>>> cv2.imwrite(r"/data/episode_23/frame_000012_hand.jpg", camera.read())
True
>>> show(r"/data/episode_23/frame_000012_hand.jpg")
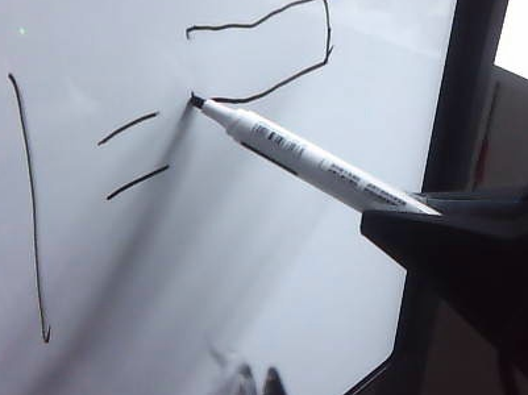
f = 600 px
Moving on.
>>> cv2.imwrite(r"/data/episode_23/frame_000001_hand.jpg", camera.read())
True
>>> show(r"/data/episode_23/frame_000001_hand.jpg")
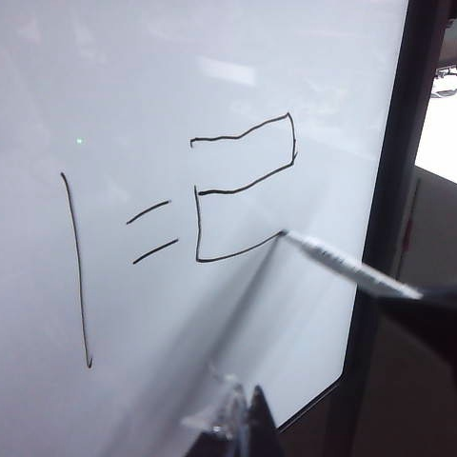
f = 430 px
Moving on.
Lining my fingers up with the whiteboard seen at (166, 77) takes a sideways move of 5.3 cm left.
